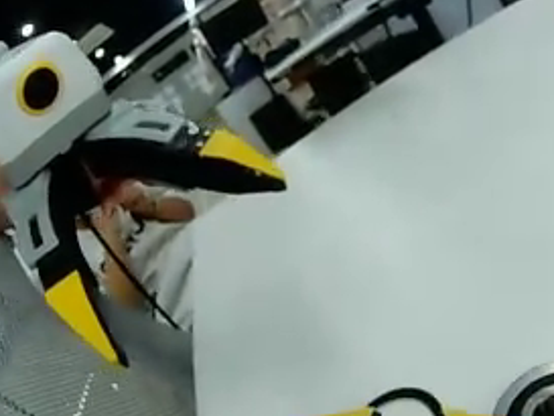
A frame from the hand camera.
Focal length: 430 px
need distance point <473, 400> to point <378, 348>
Use meters. Reply in plain English.
Answer:
Going straight from point <473, 400> to point <378, 348> covers 0.061 m.
At what distance from the camera does point <80, 70> appear in meters? Reply in plain English.
Answer:
In this image, the depth of point <80, 70> is roughly 0.220 m.
So how far away from us is point <378, 348> in this picture in meters? Reply in plain English.
Answer:
The depth at point <378, 348> is 0.192 m.
please estimate depth for point <473, 400>
Use meters. Reply in plain English.
Answer:
Measured from the camera, point <473, 400> is 0.137 m away.
Tell me the distance between the camera and point <341, 33>. Use meters. Reply in plain English.
Answer:
From the viewpoint of this photo, point <341, 33> is 0.654 m away.
Quick one: depth of point <514, 126> in meters? Reply in plain English.
Answer:
Measured from the camera, point <514, 126> is 0.267 m away.
